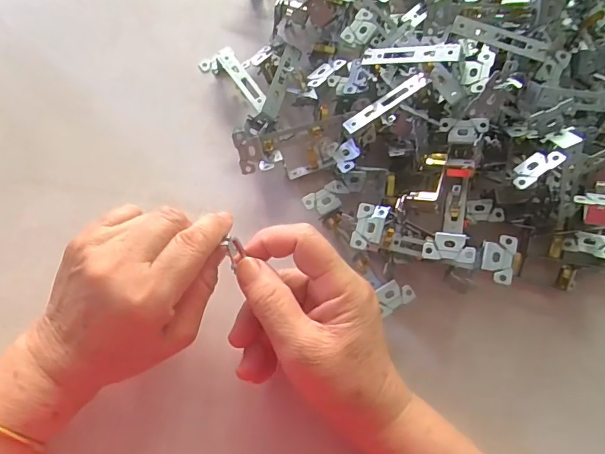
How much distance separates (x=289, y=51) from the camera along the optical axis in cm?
37.2

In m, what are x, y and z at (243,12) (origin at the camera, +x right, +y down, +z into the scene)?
(-0.055, -0.199, 0.419)

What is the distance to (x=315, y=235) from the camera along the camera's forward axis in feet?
0.885

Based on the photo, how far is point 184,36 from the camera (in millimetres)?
407

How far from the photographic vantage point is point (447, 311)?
350 millimetres

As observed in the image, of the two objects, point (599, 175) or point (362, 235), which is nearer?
point (362, 235)

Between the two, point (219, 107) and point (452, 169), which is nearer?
point (452, 169)

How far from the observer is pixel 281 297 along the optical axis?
260 millimetres

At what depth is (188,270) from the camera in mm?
261

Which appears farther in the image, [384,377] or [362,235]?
[362,235]

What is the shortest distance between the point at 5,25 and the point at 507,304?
489mm

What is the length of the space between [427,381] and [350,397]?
4.06 inches

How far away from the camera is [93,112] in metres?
0.376

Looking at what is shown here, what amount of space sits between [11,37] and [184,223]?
27.6 centimetres

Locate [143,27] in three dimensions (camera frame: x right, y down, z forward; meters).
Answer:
(-0.145, -0.182, 0.406)

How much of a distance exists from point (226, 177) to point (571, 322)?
0.291 meters

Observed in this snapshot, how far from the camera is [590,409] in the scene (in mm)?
338

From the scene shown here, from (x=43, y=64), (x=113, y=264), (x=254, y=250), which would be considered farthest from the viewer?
(x=43, y=64)

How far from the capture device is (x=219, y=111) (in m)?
0.388

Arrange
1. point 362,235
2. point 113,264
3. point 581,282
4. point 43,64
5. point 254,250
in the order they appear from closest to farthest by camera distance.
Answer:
point 113,264
point 254,250
point 362,235
point 581,282
point 43,64

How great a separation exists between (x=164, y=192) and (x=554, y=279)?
1.032ft

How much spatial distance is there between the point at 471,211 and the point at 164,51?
0.297m

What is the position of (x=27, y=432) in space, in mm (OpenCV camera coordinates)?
(-159, 119, 255)
